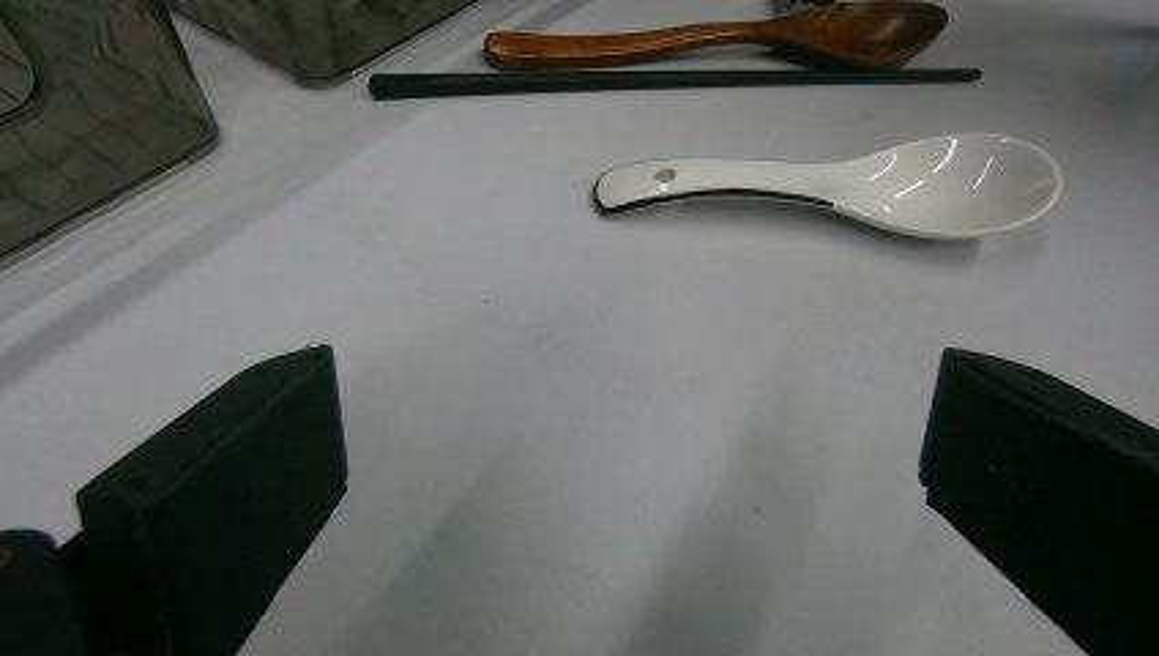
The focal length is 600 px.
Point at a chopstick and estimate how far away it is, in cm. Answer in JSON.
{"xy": [392, 86], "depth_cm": 19.4}
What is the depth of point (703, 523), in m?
0.126
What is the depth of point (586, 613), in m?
0.113
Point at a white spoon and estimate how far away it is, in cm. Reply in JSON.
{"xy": [955, 184], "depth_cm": 18.1}
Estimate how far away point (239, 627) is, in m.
0.061
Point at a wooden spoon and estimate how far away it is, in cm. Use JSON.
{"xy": [870, 34], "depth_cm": 22.6}
